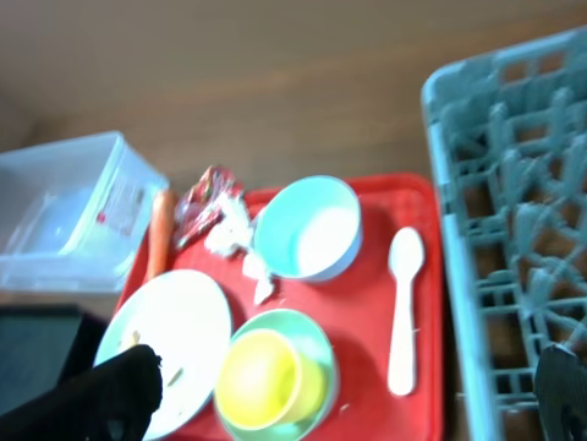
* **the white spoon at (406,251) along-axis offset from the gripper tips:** 29 centimetres.
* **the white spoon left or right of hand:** Right.
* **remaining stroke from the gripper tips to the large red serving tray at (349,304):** 27 centimetres.
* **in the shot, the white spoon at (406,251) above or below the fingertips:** Above.
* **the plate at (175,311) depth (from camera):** 48 centimetres.
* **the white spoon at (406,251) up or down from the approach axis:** Down.
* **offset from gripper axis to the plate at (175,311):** Left: 21 centimetres, down: 23 centimetres.
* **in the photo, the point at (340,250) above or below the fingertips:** Above.
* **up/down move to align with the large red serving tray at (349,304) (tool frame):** Down: 18 centimetres.
